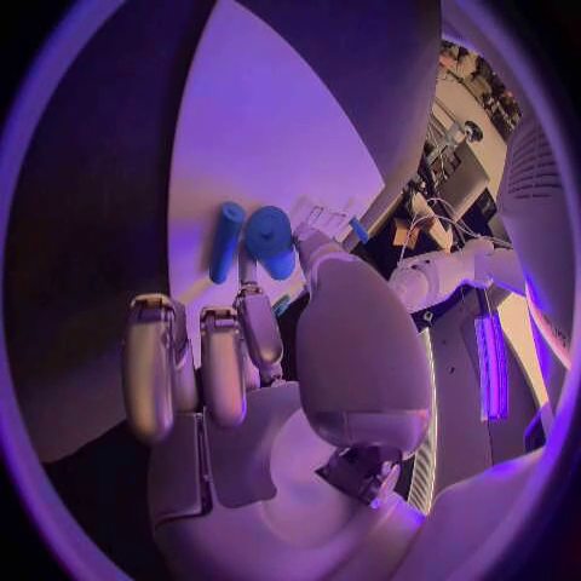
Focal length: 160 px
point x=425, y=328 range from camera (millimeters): 2401
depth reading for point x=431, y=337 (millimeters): 2152
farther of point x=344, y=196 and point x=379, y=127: point x=344, y=196
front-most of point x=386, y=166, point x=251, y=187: point x=251, y=187
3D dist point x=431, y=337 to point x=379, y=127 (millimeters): 3257
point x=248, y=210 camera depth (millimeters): 107
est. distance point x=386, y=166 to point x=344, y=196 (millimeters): 121
